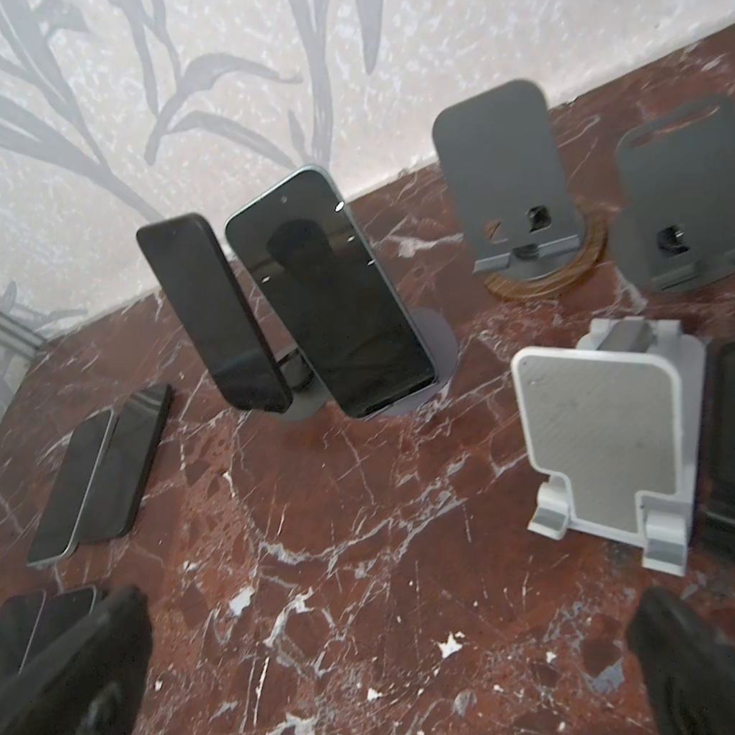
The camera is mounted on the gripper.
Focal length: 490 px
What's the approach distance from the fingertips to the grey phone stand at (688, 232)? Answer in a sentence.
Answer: The grey phone stand at (688, 232) is 199 mm ahead.
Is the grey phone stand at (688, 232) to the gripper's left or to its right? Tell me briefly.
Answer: Hmm, right.
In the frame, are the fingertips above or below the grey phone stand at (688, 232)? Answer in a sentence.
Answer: In the frame, the fingertips are below the grey phone stand at (688, 232).
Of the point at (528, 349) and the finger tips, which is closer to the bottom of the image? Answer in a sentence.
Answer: The finger tips are nearer the bottom of the image than the point at (528, 349).
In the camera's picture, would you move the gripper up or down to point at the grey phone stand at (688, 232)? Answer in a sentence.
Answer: It has to go up to point at the grey phone stand at (688, 232).
